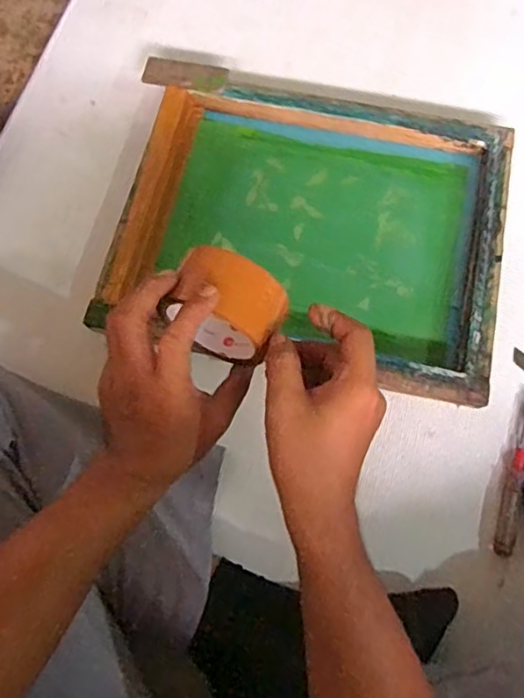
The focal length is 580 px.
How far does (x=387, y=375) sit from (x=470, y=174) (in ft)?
0.924

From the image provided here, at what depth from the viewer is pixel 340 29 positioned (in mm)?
800

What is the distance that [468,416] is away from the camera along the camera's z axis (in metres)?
0.669

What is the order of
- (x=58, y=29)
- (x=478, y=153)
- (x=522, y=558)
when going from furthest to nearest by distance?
(x=58, y=29) → (x=478, y=153) → (x=522, y=558)

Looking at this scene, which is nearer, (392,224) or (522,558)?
(522,558)

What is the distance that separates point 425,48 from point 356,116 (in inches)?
7.79

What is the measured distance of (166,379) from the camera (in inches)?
15.69

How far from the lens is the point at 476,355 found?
63.8 centimetres

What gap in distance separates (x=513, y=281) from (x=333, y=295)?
0.225m

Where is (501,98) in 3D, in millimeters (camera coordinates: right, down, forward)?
(338, -354, 756)

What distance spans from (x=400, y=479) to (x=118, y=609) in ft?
1.026

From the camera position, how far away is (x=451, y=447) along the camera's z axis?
26.40 inches

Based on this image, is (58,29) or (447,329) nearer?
(447,329)

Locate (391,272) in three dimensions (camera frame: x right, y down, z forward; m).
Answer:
(0.159, -0.099, 0.700)

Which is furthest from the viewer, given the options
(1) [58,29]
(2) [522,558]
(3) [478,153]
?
(1) [58,29]

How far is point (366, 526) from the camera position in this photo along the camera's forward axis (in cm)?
66.8

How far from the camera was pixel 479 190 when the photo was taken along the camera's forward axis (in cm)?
68.8

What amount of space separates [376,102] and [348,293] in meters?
0.261

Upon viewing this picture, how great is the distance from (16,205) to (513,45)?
719 mm

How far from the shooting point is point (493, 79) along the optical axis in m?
0.763

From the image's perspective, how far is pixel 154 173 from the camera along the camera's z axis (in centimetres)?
68.4

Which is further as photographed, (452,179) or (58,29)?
(58,29)

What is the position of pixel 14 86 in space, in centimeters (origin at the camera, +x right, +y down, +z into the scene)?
(-35.0, -37.7, 79.1)
